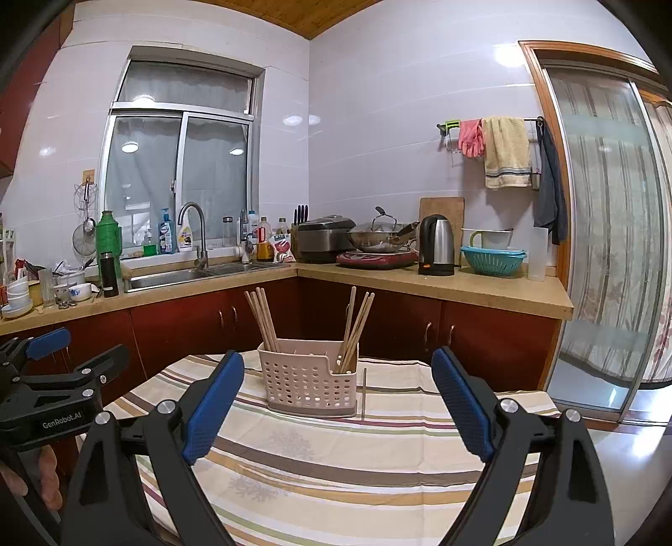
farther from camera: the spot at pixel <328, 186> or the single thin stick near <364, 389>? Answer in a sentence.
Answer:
The spot at pixel <328, 186> is further away.
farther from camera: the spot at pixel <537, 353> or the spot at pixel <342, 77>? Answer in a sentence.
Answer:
The spot at pixel <342, 77> is further away.
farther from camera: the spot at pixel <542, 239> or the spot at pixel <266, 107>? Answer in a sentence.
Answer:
The spot at pixel <266, 107> is further away.
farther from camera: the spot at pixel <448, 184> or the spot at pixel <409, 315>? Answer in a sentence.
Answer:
The spot at pixel <448, 184> is further away.
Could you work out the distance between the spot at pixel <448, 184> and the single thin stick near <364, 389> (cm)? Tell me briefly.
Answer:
Close to 111.1 centimetres.
